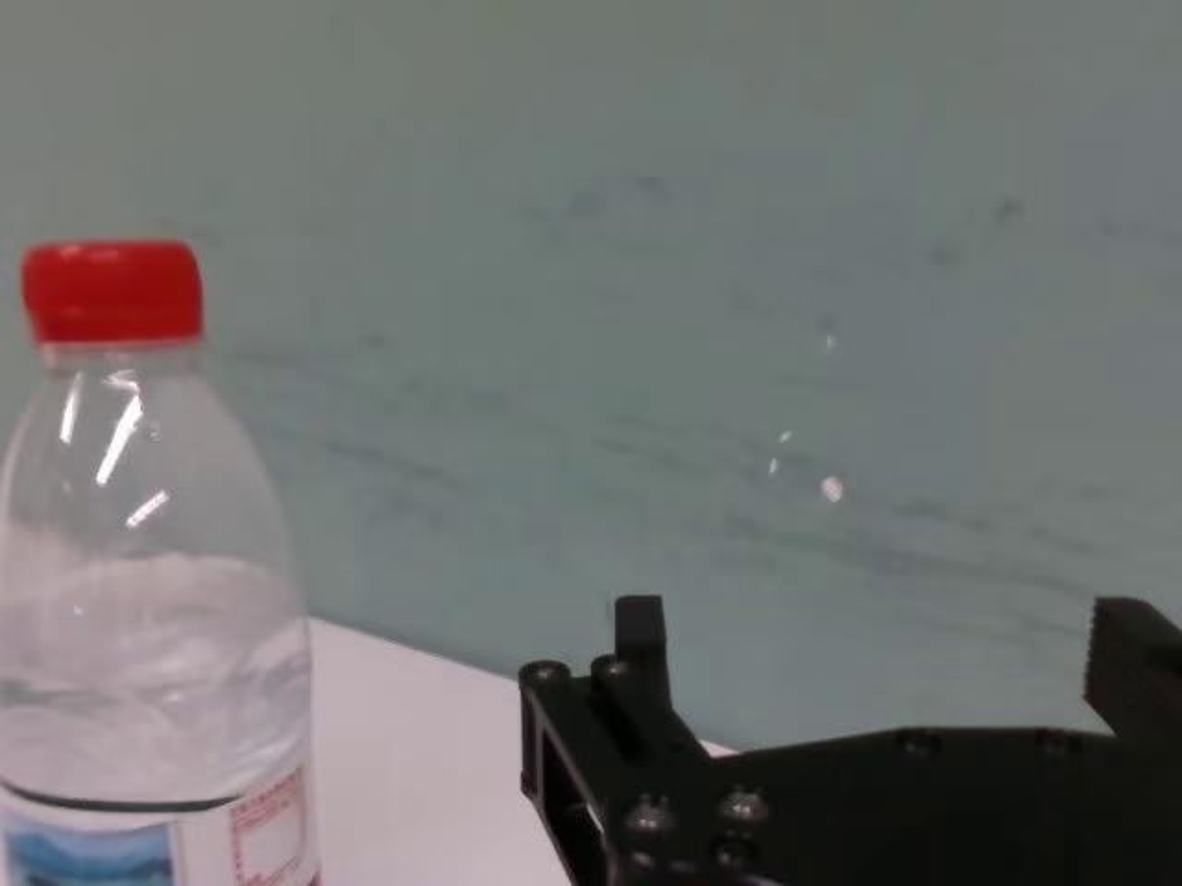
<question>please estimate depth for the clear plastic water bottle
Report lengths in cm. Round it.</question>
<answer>21 centimetres.</answer>
